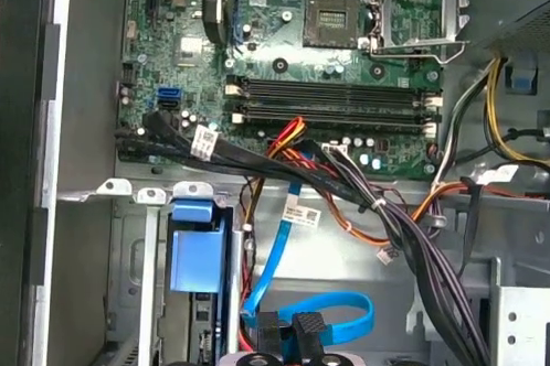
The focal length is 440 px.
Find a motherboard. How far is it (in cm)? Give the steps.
Position in the image: (279, 8)
Edges: (126, 14), (451, 39)
Size in pixels = √((451 − 126)² + (39 − 14)²) = 326 px
Physical size ≈ 24.1 cm
Distance from the camera = focal length × physical size ÷ size in pixels = 440 × 24.1 ÷ 326 = 32.5 cm
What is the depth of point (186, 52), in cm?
33.2
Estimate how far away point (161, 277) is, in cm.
19.9
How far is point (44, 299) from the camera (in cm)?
17.8
